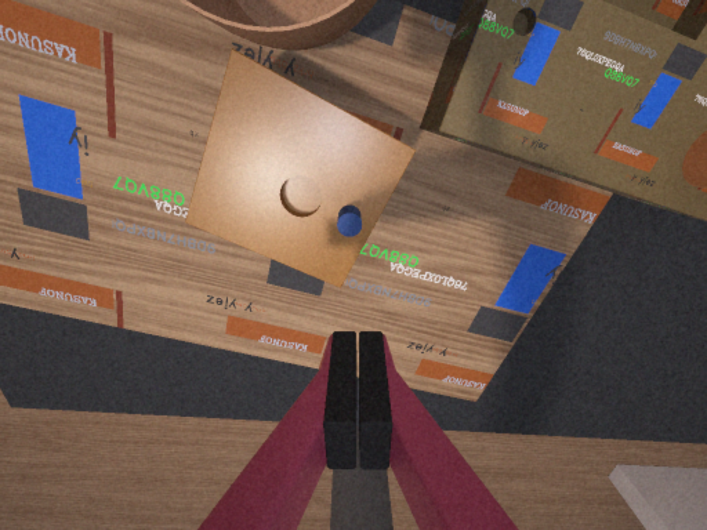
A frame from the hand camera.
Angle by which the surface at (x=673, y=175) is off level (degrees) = 0
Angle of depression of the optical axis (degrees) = 64
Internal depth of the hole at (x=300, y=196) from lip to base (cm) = 0.7
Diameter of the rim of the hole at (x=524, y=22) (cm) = 1.1
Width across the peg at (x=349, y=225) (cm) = 1.2
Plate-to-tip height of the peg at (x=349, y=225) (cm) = 1.6
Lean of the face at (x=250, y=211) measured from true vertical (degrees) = 90
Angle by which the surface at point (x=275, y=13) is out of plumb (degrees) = 90
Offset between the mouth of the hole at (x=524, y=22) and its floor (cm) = 0.7
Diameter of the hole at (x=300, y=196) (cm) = 2.2
